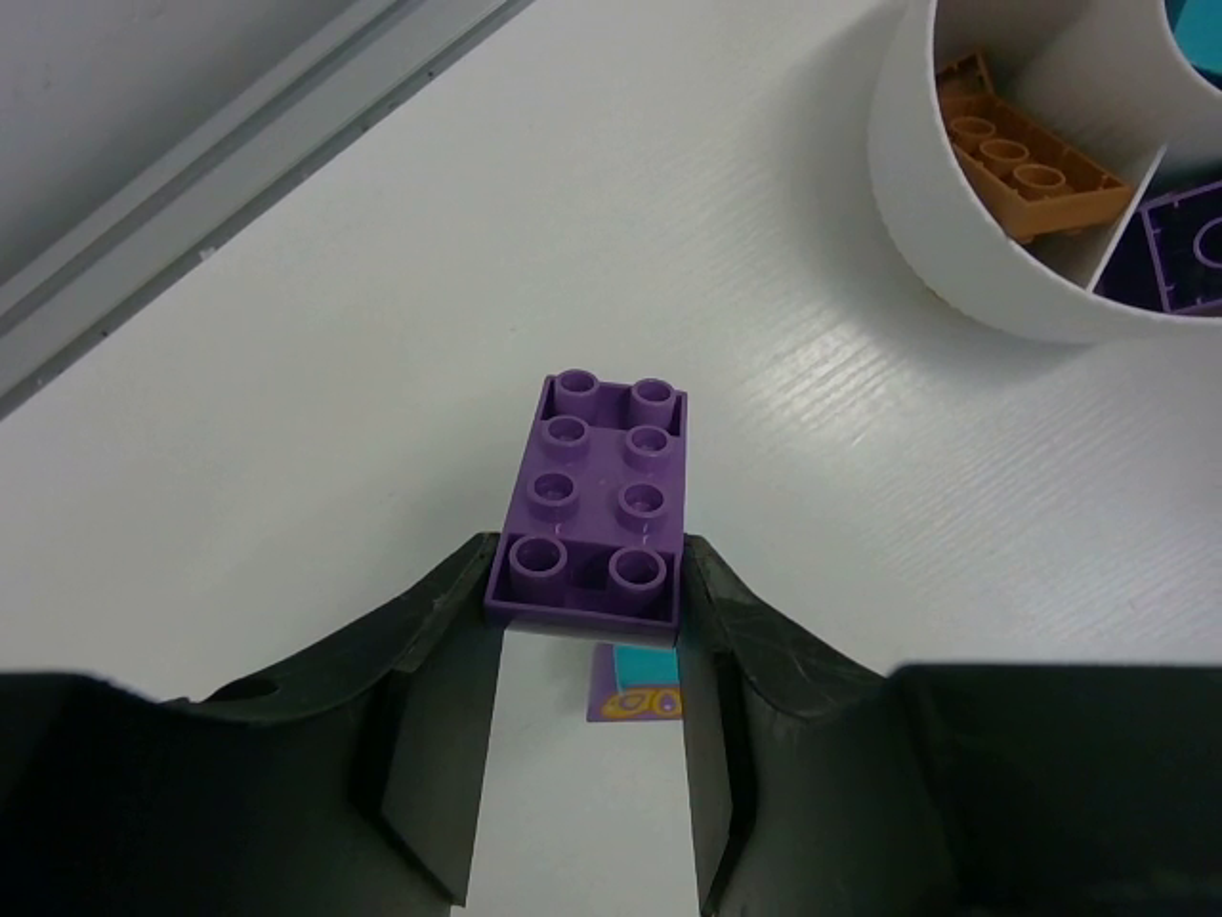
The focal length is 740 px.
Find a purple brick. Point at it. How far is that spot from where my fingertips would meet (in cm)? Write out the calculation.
Where the fingertips would meet: at (580, 539), depth ≈ 14.9 cm
Purple brick: at (592, 535), depth ≈ 12.6 cm
Ahead = object depth - fingertip depth = 12.6 - 14.9 = -2.3 cm
Right of the fingertips ≈ 0.3 cm
Down from the fingertips ≈ -0.3 cm
Distance = sqrt(ahead^2 + right^2 + down^2) = sqrt((-2.3)^2 + 0.3^2 + (-0.3)^2) = 2.3 cm
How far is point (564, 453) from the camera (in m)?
0.14
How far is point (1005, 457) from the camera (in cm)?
28.6
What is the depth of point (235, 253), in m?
0.32
